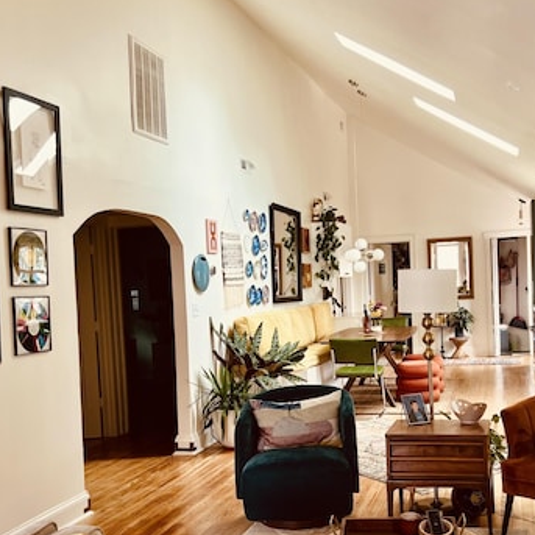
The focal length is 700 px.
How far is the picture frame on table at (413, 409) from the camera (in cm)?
412.9
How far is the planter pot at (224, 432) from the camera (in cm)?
632.0
